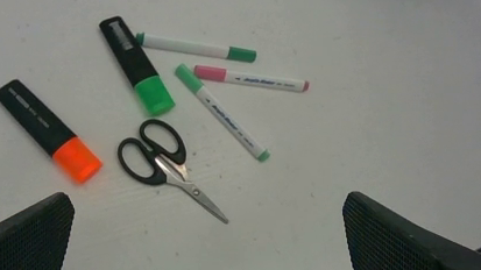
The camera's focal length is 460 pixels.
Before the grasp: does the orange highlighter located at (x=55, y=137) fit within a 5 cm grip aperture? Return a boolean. true
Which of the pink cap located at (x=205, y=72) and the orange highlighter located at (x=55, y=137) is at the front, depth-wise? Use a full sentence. Looking at the pink cap located at (x=205, y=72) and the orange highlighter located at (x=55, y=137), what sits nearer the lens is the orange highlighter.
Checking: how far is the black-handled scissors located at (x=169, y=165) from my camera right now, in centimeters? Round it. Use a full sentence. Seen from the camera, the black-handled scissors located at (x=169, y=165) lies at a depth of 40 cm.
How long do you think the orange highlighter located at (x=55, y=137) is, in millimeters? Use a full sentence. End to end, the orange highlighter located at (x=55, y=137) spans about 105 mm.
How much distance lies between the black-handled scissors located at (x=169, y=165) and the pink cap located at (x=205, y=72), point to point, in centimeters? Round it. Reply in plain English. Straight-line distance, the black-handled scissors located at (x=169, y=165) to the pink cap located at (x=205, y=72): 10 cm.
